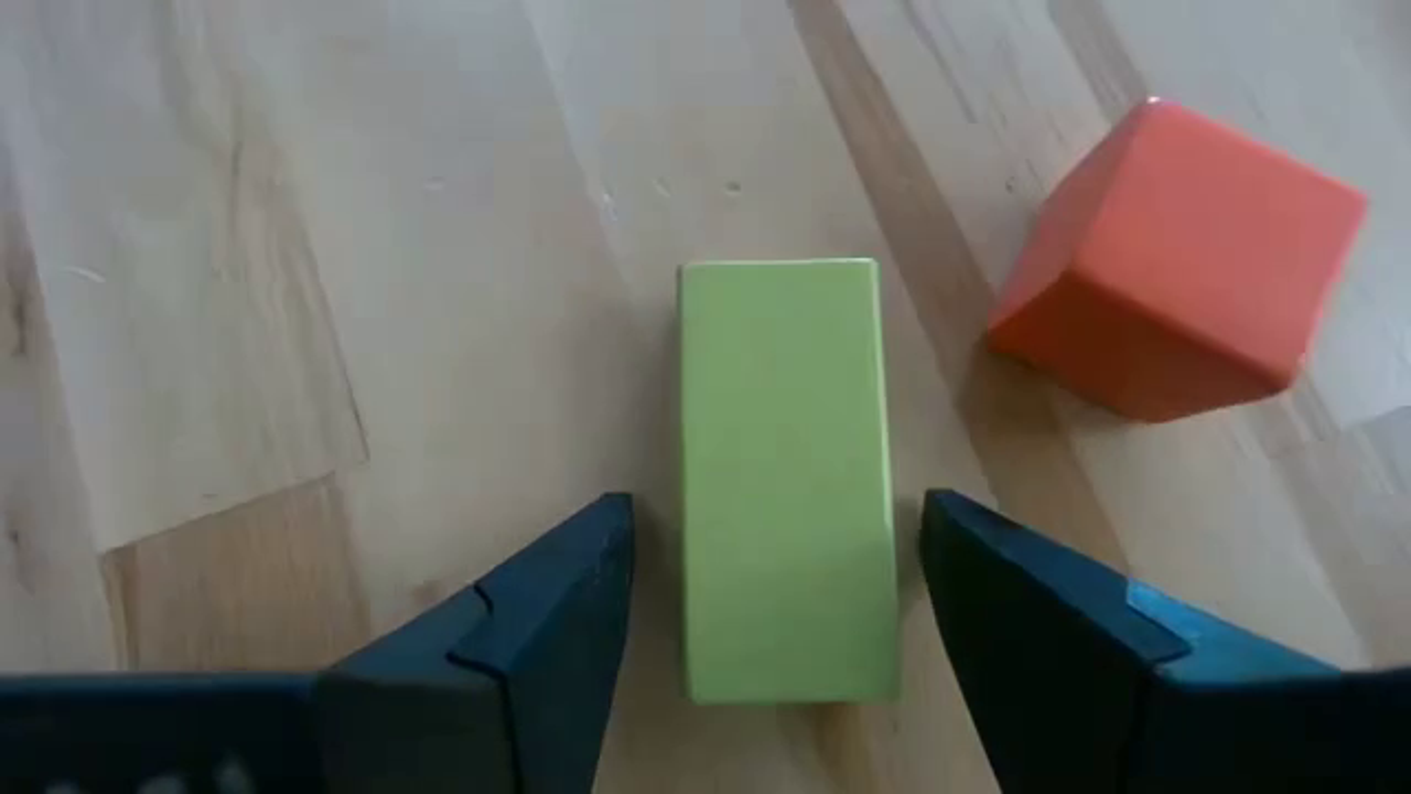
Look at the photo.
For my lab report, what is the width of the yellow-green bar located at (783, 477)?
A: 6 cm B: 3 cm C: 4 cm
B: 3 cm
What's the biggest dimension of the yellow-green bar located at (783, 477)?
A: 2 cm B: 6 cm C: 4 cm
B: 6 cm
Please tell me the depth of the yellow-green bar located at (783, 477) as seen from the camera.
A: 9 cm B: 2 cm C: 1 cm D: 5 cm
A: 9 cm
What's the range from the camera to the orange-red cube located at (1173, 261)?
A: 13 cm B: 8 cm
B: 8 cm
